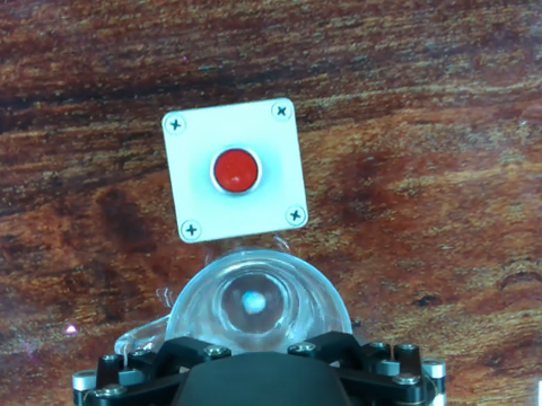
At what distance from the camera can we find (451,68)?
1.244 feet

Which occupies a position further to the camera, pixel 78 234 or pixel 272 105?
pixel 78 234

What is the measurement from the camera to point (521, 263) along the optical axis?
392mm

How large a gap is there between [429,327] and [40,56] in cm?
34.5

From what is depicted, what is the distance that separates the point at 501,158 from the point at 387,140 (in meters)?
0.088

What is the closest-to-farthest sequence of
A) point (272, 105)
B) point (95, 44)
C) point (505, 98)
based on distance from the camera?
1. point (272, 105)
2. point (95, 44)
3. point (505, 98)

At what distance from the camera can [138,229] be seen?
0.368 m

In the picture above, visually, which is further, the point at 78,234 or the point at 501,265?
the point at 501,265

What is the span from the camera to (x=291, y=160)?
0.947 ft

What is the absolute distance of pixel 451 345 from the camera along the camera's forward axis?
0.391 metres

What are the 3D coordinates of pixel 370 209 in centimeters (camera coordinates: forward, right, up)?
(38.1, 7.4, -0.5)

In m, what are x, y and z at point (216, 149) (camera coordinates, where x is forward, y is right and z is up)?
(0.284, -0.031, 0.030)

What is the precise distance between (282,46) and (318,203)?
11.6 centimetres

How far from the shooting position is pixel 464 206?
38.6 cm

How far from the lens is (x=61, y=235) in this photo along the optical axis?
0.364m

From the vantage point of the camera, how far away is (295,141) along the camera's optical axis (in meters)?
0.288

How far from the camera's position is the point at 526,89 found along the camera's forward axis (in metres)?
0.384

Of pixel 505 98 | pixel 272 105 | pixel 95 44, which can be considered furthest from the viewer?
pixel 505 98

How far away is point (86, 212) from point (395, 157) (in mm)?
229

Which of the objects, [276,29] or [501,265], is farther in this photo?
[501,265]

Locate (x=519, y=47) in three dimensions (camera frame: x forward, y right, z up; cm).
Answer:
(38.2, 18.4, 11.4)

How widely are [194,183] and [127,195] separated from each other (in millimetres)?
102

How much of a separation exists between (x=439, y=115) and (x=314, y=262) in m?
0.143
